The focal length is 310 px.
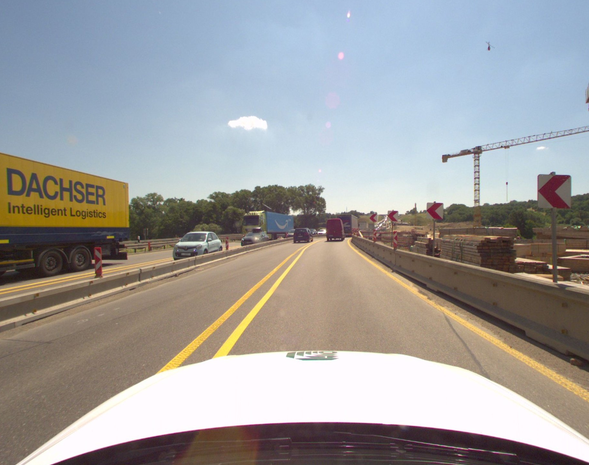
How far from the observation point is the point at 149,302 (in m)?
7.05

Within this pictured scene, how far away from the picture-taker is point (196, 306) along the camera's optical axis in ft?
21.5

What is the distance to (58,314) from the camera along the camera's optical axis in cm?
611

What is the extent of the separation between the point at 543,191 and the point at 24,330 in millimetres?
8308

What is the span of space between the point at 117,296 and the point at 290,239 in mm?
31137

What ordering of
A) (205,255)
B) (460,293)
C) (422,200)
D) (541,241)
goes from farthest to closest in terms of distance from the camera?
1. (541,241)
2. (205,255)
3. (422,200)
4. (460,293)

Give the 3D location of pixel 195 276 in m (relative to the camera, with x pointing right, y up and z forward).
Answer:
(-3.44, -1.52, 11.10)

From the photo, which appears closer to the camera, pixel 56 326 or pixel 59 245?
pixel 56 326

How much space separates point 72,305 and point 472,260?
497 inches

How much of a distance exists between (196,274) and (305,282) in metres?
4.52

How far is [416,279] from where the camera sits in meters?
9.21

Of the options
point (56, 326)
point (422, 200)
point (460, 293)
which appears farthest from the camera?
point (422, 200)

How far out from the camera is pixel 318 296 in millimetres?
7491

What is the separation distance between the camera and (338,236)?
3591 centimetres

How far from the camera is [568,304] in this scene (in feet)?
12.3

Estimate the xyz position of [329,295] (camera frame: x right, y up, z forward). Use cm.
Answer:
(87, -152, 763)

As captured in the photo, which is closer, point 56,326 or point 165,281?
point 56,326

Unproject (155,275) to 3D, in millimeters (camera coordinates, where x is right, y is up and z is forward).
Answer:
(-4280, -1305, 9897)

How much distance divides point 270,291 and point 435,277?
4304 mm

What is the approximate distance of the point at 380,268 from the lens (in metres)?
12.6

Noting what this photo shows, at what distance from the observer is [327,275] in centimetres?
1090

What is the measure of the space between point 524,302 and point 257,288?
5.97m

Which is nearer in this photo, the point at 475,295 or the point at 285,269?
the point at 475,295
